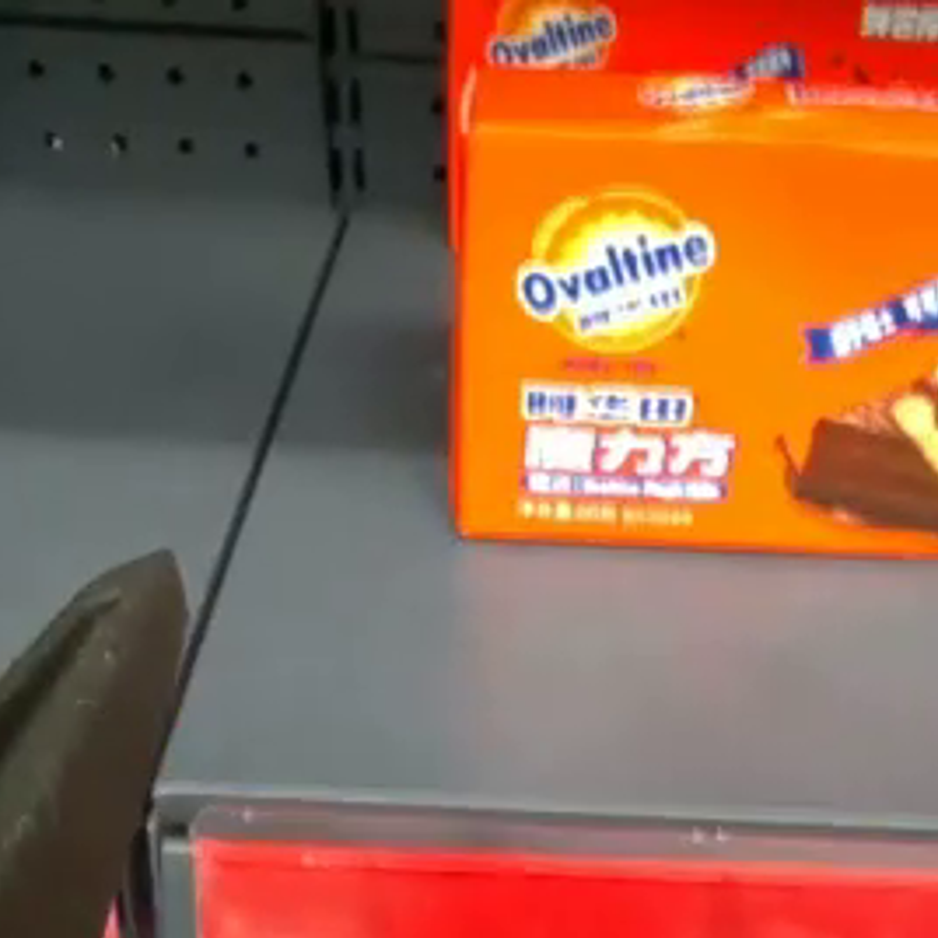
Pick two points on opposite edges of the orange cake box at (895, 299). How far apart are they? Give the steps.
Physical size ≈ 10.6 cm
Opposite edges: (883, 553), (906, 88)
Size in the image = √((906 − 883)² + (553 − 88)²) = 466 px
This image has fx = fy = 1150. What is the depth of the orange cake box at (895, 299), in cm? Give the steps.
Depth = focal length × physical size ÷ size in the image = 1150 × 10.6 ÷ 466 = 26.2 cm
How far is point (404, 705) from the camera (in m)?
0.246
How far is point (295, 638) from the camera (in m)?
0.259
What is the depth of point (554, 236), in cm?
23.7
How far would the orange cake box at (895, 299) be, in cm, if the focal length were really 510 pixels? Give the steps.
Depth = focal length × physical size ÷ size in the image = 510 × 10.6 ÷ 466 = 11.6 cm
